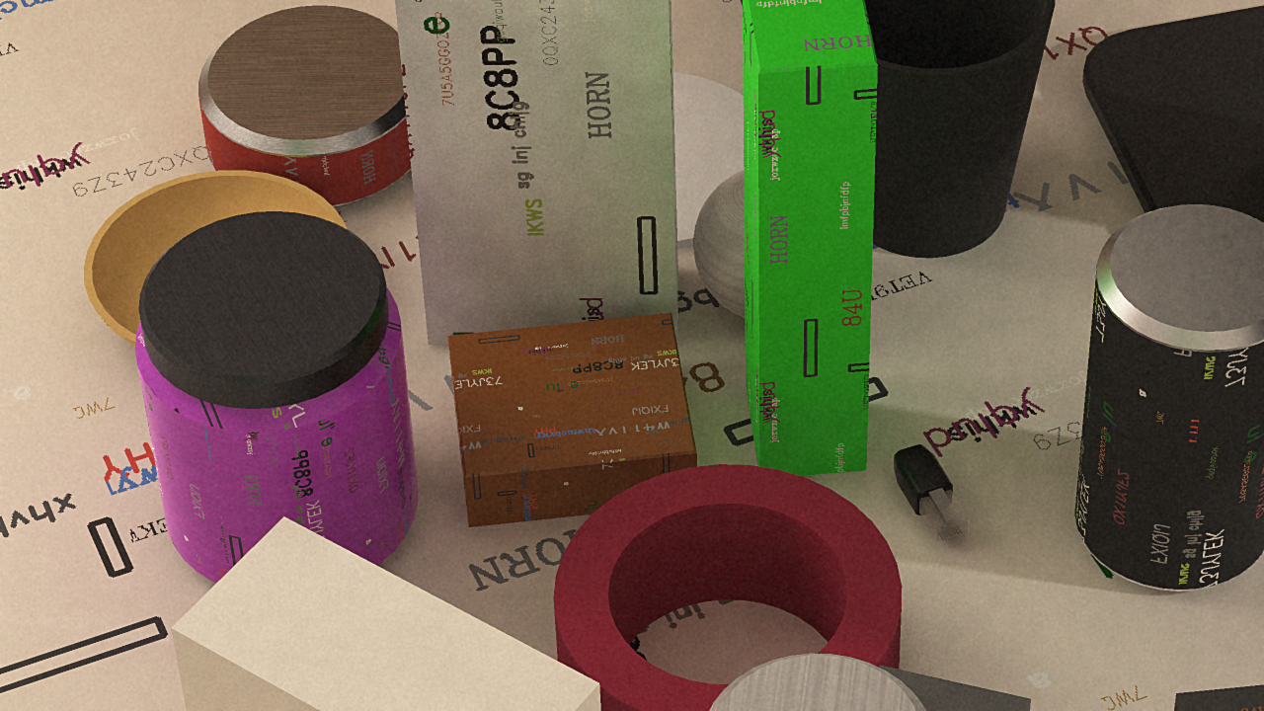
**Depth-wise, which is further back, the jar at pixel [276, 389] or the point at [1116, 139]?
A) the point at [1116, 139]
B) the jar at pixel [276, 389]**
A

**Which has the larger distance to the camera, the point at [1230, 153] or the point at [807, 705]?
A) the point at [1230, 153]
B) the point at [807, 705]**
A

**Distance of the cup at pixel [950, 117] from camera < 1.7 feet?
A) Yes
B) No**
B

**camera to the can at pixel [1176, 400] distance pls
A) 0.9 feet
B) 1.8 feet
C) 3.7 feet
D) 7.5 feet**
C

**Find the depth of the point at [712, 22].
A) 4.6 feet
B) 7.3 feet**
A

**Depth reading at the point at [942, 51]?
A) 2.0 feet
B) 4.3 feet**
B

